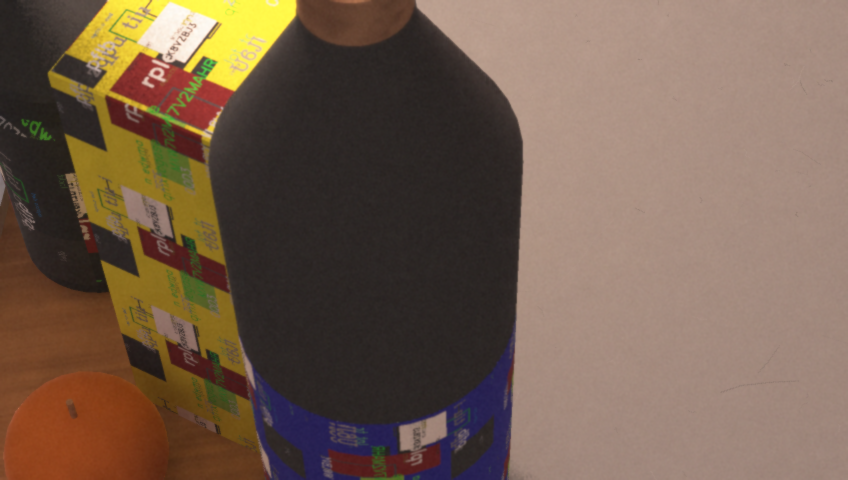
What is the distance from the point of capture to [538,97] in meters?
0.83

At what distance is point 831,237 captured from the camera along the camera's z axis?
784mm

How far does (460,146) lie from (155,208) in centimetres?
15.6

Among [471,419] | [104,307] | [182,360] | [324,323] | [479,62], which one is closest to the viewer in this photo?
[324,323]

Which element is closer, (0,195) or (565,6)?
(0,195)

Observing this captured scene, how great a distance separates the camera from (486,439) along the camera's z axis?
0.60 m

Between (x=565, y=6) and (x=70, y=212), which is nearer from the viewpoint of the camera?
(x=70, y=212)

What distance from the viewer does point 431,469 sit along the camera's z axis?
1.937 feet

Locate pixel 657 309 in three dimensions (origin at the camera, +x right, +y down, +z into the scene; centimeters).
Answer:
(9.6, 2.8, 76.5)

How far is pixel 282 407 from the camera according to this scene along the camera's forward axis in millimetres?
572

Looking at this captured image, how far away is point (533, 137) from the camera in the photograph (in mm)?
816

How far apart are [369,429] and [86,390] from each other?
0.16 metres

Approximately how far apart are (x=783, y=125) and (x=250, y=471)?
28.1 centimetres

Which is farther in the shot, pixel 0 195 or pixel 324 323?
pixel 0 195

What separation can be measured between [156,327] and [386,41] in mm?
253

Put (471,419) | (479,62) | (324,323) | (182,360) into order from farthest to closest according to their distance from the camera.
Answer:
(479,62) → (182,360) → (471,419) → (324,323)

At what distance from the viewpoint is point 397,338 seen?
52.1cm

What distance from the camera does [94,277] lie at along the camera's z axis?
75.7 cm

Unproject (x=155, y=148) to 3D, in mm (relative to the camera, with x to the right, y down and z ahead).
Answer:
(-84, -29, 581)

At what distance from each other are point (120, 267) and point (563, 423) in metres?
0.19

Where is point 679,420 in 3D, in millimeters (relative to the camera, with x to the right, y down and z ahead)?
(101, 71, 735)

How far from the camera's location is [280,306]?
519mm

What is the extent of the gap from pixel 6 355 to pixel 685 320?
276 millimetres
